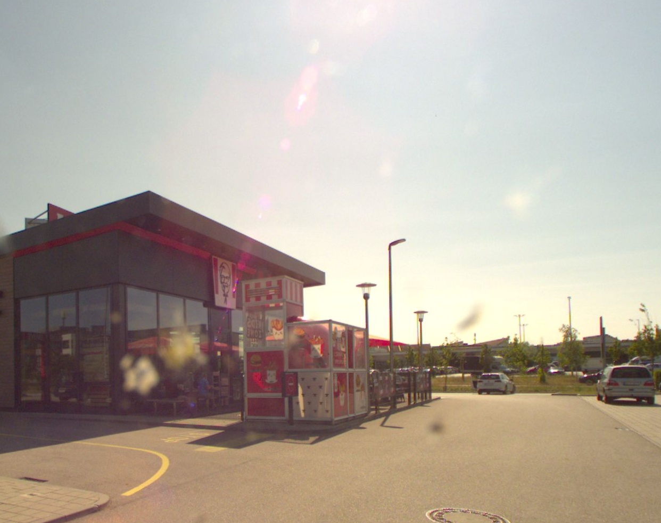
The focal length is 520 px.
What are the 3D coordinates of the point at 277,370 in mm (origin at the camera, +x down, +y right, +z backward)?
(2717, -1376, -13247)

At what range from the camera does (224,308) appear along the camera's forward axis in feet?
69.6

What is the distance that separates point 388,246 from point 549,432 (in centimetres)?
859

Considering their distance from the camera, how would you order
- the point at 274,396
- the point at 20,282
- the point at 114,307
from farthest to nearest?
the point at 20,282, the point at 114,307, the point at 274,396

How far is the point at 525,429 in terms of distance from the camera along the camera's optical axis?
1369cm

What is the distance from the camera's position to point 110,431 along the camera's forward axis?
11096mm

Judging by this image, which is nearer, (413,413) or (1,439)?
(1,439)

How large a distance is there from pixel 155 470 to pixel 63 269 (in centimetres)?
1154

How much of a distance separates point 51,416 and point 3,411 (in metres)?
3.93

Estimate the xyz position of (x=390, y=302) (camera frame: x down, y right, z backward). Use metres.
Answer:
(1.49, 2.00, -19.55)

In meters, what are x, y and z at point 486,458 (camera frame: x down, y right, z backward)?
(3.25, 2.55, -9.03)

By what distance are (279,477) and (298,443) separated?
3.15 meters

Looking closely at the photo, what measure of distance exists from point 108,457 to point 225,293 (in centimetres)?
1331

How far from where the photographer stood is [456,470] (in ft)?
25.7

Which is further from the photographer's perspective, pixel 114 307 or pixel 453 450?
pixel 114 307

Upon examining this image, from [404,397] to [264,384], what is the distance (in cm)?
1042

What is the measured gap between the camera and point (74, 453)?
319 inches

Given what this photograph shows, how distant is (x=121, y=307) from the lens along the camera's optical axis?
1527cm

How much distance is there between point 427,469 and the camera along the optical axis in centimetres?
782

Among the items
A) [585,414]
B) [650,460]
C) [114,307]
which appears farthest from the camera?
[585,414]

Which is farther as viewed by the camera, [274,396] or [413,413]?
[413,413]

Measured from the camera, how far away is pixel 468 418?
15991mm

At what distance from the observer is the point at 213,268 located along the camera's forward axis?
800 inches
